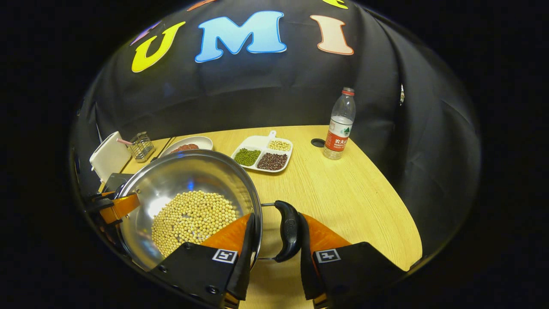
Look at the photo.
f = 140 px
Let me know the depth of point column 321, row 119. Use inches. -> 22.9 inches.
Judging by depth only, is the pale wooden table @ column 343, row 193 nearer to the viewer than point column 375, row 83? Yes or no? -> Yes.
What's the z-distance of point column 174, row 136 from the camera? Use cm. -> 54.9 centimeters.
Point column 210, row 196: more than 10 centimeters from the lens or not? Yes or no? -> Yes.
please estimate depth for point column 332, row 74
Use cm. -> 44.1 centimeters.
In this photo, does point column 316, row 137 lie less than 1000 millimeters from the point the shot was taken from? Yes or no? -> Yes.
